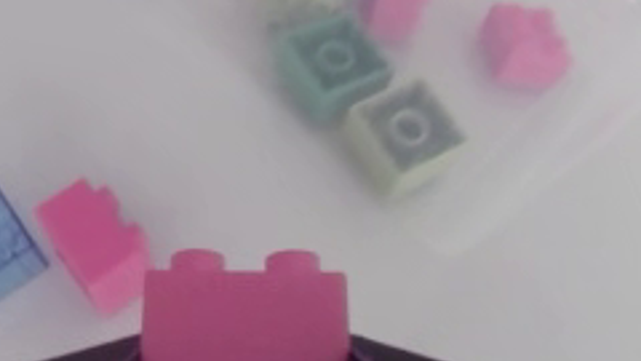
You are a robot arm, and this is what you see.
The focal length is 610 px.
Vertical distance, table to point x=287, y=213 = 0.0 centimetres.
